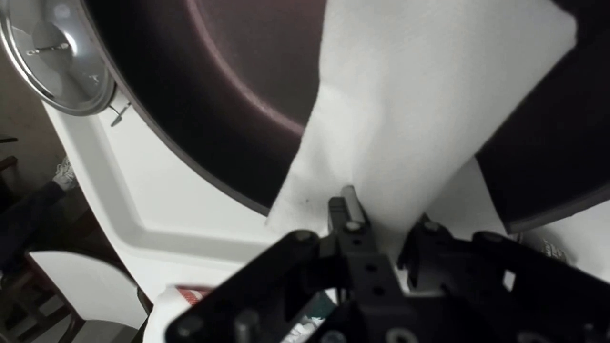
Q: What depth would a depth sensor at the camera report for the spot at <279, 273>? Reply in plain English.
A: From the lens, the spot at <279, 273> is about 10.1 centimetres away.
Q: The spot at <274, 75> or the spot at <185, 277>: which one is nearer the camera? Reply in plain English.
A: Of the two, the spot at <274, 75> and the spot at <185, 277>, the one nearest the camera is the spot at <274, 75>.
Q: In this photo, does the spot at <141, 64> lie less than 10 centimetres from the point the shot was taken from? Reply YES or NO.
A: NO
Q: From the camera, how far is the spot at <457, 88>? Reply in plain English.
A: The spot at <457, 88> lies at roughly 11.8 centimetres from the camera.
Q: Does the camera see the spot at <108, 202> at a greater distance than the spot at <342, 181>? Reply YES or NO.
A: YES
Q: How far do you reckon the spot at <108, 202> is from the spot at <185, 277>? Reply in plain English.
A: The distance of the spot at <108, 202> from the spot at <185, 277> is about 12.0 centimetres.
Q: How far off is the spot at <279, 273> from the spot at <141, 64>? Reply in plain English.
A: The distance separating the spot at <141, 64> and the spot at <279, 273> is roughly 18.8 centimetres.
